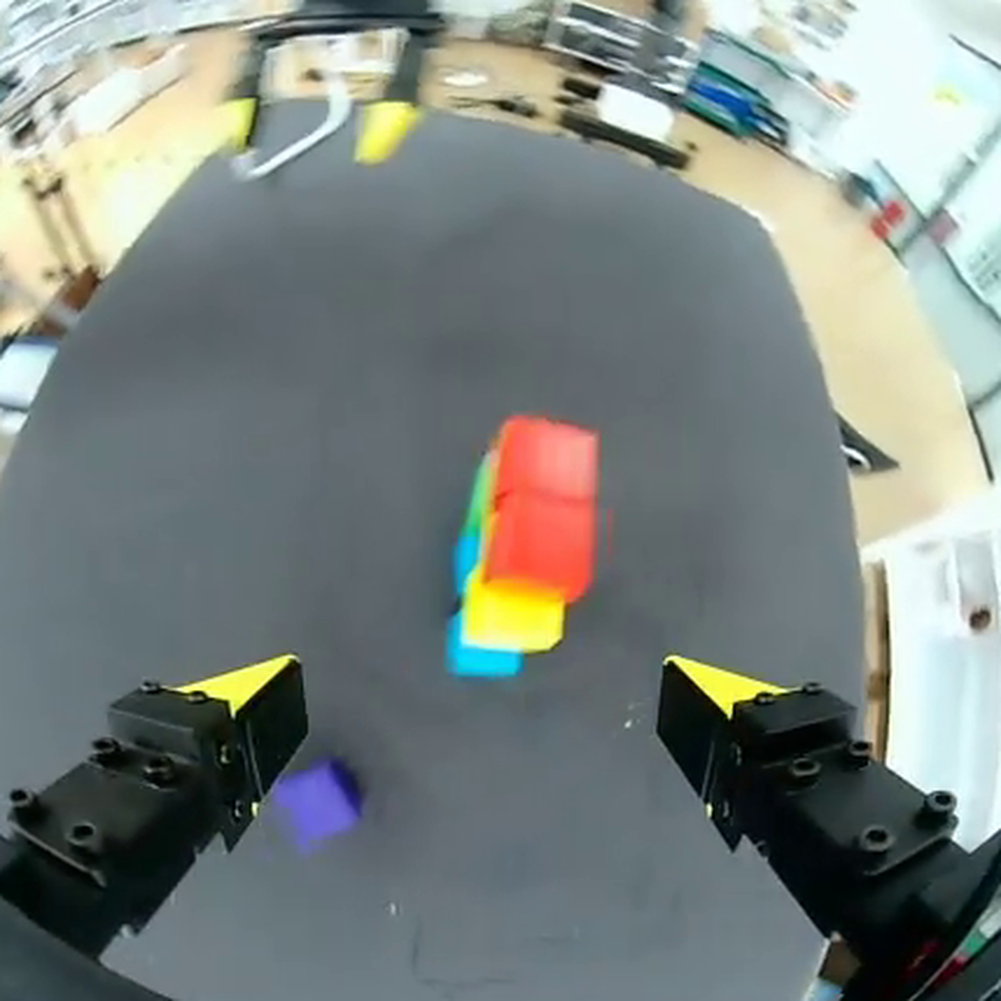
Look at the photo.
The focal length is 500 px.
Input: Is the red cube @ 540,544 nearer to the camera than the purple cube @ 323,799, or the other way round? Reply in plain English.
Output: That would be the red cube.
Input: What would you say the width of the red cube @ 540,544 is? Answer in mm. Reply in plain English.
Output: Just about 34 millimeters.
